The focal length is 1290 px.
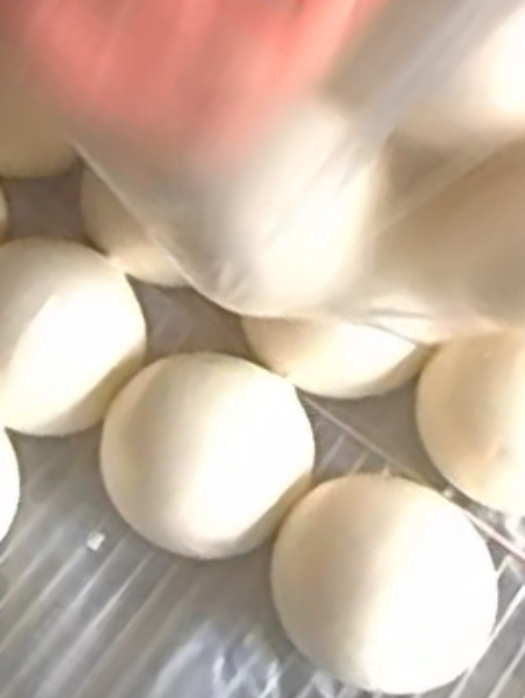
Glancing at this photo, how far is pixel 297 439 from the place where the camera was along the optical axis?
0.562 m

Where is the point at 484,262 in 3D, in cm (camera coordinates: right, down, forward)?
(7.2, -2.9, 42.7)

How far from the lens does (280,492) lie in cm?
54.6

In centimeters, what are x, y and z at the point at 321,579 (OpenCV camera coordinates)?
(2.3, 9.1, 51.9)

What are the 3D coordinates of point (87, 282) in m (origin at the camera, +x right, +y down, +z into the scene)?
(-0.076, -0.029, 0.554)

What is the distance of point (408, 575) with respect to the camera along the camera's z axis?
20.67 inches

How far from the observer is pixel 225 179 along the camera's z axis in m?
0.421

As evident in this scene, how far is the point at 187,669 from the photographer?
550 mm

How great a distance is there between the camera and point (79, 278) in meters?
0.553

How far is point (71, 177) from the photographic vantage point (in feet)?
2.030

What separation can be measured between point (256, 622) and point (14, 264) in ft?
0.609

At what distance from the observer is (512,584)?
565 mm

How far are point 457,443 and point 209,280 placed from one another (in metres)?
0.154

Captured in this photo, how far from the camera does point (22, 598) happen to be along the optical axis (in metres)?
0.561

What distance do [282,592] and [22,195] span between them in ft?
0.756
